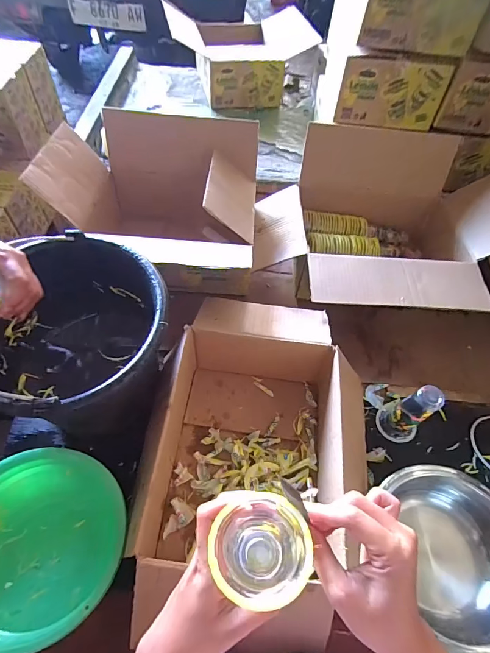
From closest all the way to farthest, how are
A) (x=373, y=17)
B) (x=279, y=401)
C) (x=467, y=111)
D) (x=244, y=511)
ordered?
(x=244, y=511), (x=279, y=401), (x=373, y=17), (x=467, y=111)

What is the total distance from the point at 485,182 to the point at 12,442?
1.060m

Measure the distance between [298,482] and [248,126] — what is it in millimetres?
710

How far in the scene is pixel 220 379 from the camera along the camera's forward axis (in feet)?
2.221

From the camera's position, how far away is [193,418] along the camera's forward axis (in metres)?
0.617

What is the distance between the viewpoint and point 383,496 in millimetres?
280

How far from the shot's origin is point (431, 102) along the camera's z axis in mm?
898

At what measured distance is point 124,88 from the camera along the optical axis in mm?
1291

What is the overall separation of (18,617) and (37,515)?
121 millimetres

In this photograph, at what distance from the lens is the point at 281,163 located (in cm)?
109.6

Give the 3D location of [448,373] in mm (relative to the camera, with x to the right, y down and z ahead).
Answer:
(406, 98, 724)

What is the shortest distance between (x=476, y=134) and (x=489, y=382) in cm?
62.8

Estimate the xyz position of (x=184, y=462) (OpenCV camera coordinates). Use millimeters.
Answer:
(-99, 225, 573)

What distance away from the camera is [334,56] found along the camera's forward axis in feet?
3.830

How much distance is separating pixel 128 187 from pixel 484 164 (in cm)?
90.4

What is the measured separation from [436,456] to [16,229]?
65.69 inches

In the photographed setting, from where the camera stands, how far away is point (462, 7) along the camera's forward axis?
77.8cm

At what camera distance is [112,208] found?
862 mm

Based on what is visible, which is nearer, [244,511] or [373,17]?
[244,511]

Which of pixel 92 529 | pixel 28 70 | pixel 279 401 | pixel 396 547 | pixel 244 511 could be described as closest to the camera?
pixel 396 547

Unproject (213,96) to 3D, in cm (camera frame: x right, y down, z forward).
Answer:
(-10.4, -73.3, 124.9)

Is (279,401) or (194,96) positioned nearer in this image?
(279,401)

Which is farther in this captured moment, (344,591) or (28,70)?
(28,70)
